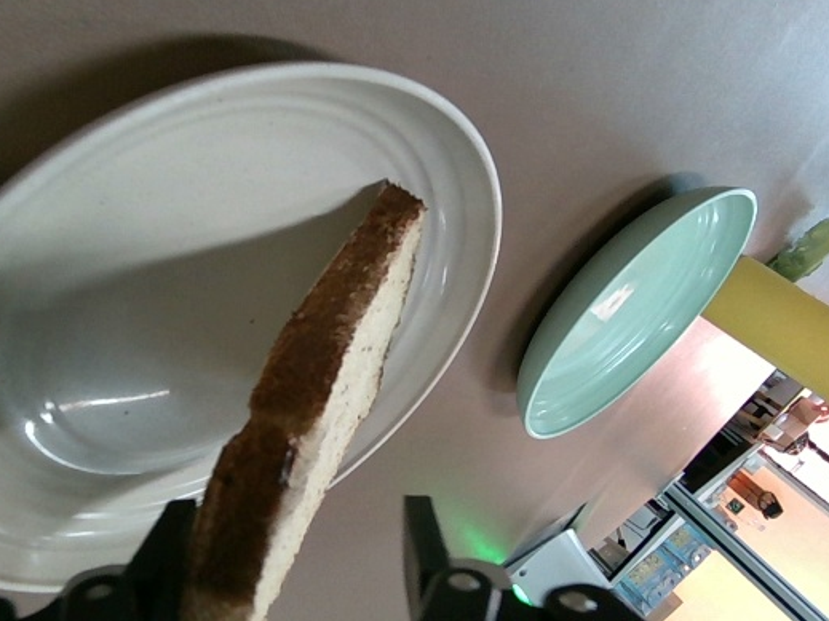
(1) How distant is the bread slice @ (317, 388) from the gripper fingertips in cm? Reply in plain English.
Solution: The bread slice @ (317, 388) is located 4.7 cm from the end effector's fingertips.
